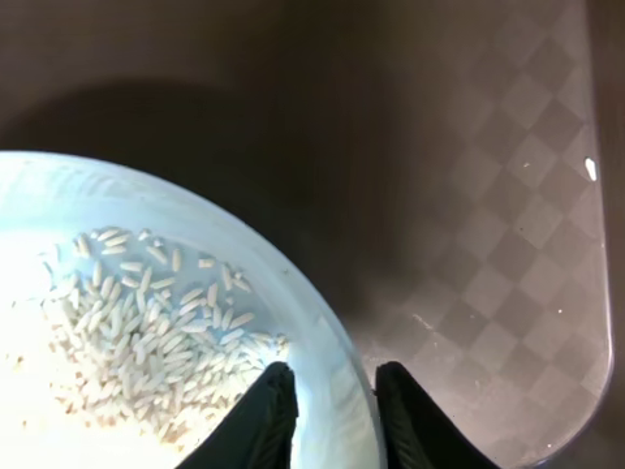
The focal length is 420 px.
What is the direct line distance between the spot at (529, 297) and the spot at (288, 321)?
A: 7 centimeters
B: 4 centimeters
A
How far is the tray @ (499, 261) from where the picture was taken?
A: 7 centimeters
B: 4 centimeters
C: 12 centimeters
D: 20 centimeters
C
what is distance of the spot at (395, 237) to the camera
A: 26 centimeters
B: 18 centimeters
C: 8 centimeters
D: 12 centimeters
D
